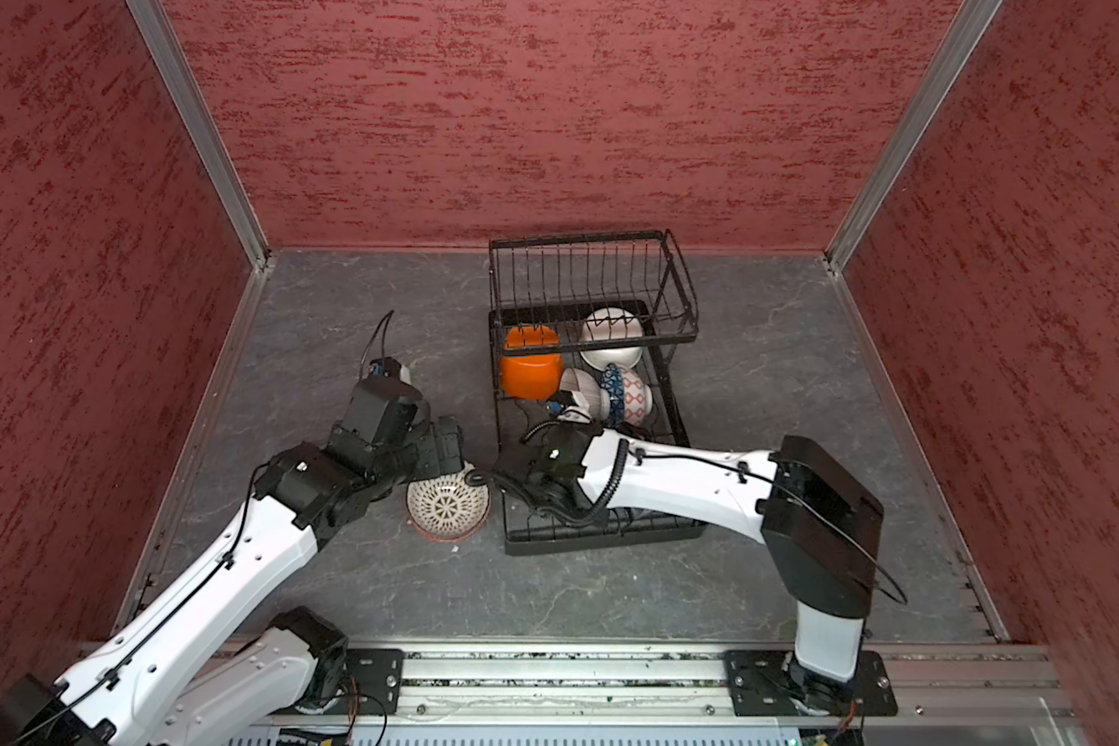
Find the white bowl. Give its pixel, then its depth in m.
(626, 357), 1.011 m
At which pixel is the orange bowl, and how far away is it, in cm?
(532, 376), 97.2 cm
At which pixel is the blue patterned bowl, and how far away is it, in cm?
(629, 396), 89.3 cm
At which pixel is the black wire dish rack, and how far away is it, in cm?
(577, 324), 109.0 cm
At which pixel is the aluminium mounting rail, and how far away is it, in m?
(447, 681), 0.764 m
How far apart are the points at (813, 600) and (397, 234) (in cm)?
97.2
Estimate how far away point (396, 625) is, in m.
0.799
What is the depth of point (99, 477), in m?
0.804
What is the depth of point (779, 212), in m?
1.199
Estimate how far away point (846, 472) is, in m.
0.505
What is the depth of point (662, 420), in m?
0.981
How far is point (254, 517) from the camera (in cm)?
50.1
